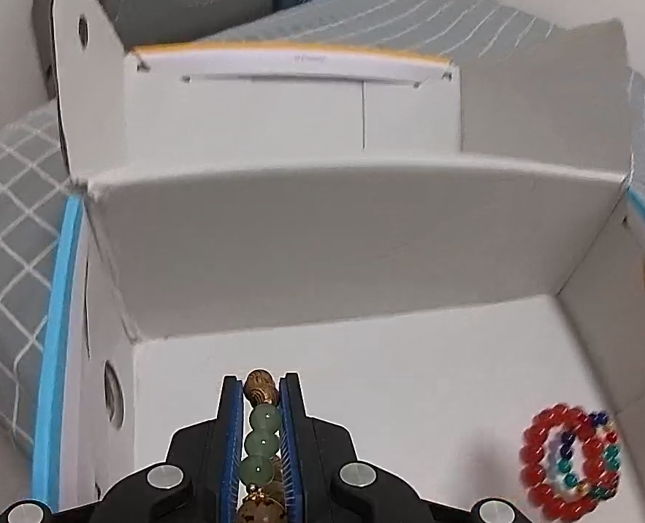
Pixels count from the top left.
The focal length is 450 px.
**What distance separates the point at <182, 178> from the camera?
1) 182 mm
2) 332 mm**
1

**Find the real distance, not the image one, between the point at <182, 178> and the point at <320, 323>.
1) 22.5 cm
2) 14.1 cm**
2

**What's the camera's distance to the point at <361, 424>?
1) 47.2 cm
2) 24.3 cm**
2

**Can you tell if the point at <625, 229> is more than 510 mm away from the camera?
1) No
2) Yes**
1

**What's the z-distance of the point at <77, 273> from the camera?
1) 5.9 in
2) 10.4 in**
1

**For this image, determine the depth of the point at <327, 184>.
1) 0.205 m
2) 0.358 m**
1

